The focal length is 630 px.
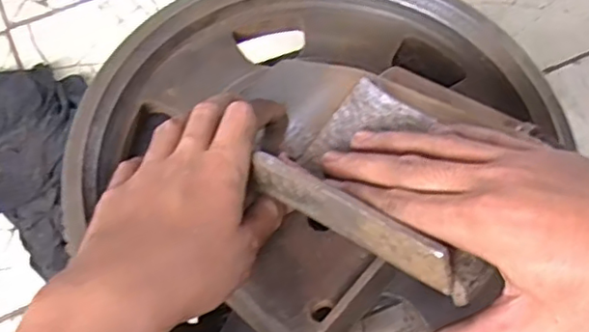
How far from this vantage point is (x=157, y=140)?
330 mm

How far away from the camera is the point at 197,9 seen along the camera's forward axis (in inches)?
17.46

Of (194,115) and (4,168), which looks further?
(4,168)

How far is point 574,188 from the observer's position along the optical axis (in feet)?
0.81

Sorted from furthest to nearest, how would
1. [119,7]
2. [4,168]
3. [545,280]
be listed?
[119,7]
[4,168]
[545,280]

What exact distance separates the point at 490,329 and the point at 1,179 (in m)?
0.62

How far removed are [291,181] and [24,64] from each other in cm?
65.1

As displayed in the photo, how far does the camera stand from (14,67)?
83.3 cm

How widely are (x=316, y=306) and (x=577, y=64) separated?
676 mm

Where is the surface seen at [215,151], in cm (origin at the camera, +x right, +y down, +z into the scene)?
(-3.9, -0.7, 30.6)

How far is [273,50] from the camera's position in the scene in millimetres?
448

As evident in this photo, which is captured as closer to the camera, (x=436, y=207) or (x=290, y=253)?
(x=436, y=207)

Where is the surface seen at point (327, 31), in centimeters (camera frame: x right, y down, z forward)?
(2.5, -9.9, 46.1)

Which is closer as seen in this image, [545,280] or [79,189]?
[545,280]

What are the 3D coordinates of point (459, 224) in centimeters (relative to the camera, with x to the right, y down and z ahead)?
(6.8, 2.4, 25.7)

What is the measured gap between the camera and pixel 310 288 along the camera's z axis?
335 millimetres

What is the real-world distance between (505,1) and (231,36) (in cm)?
57.4

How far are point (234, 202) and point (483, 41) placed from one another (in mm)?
230

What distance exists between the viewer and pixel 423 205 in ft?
0.89

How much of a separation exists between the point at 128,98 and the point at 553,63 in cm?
67.1

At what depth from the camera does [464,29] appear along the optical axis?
0.43m

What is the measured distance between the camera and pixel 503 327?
25.9 cm

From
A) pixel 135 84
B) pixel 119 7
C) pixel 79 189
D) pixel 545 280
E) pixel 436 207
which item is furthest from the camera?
pixel 119 7
